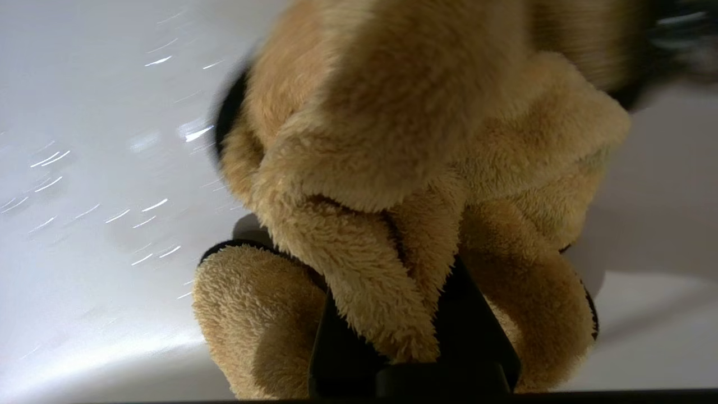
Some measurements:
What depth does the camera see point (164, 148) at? It's 13.3 centimetres away.
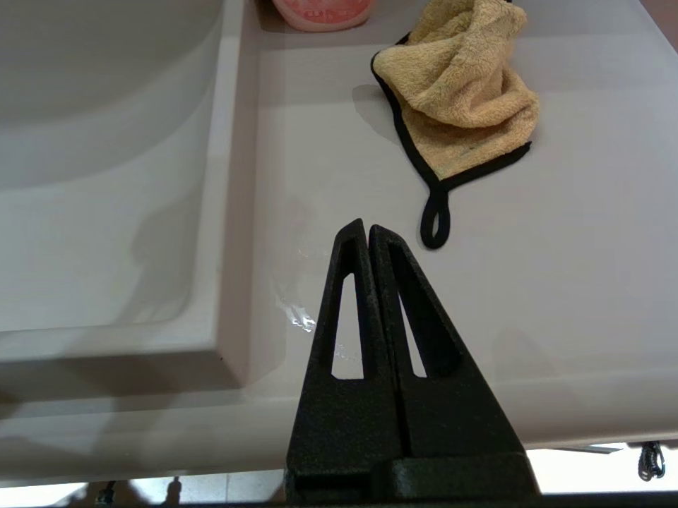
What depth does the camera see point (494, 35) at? It's 30.0 centimetres away.
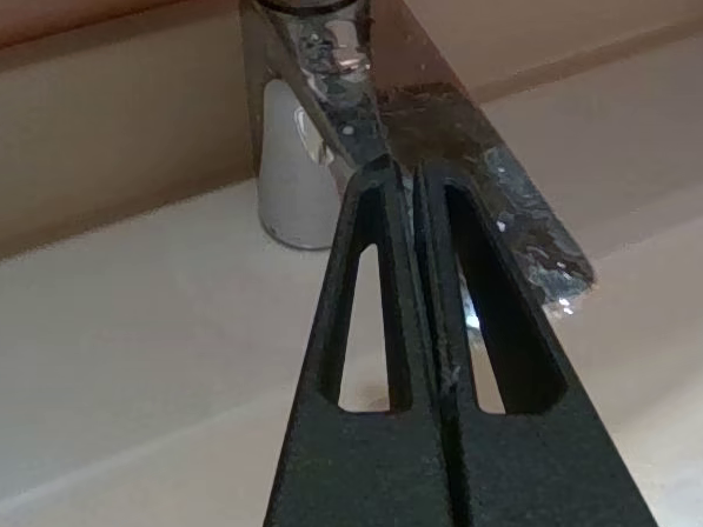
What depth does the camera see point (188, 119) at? It's 33.0 centimetres away.
